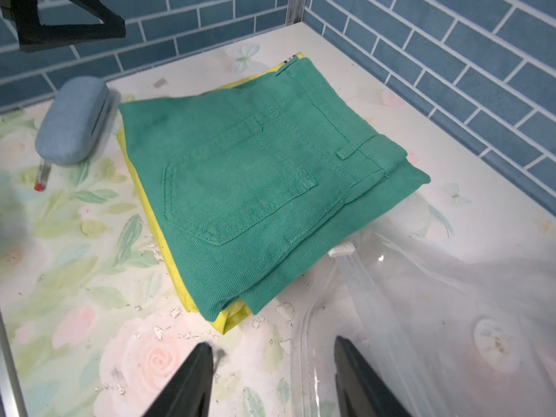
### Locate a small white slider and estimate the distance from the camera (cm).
(342, 248), 23 cm

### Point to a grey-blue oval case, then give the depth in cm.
(73, 121), 33 cm

